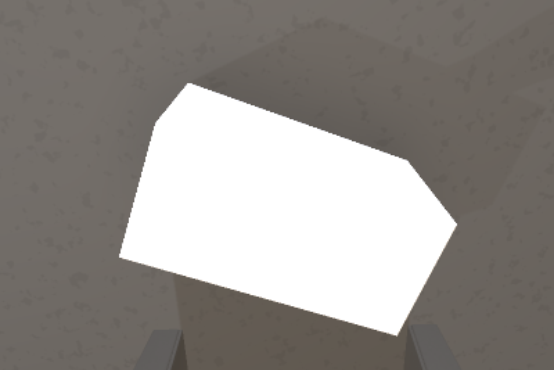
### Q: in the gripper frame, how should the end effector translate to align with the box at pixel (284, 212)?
left 3 millimetres, up 18 millimetres

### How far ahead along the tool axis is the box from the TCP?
55 millimetres

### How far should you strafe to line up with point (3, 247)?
left 152 millimetres

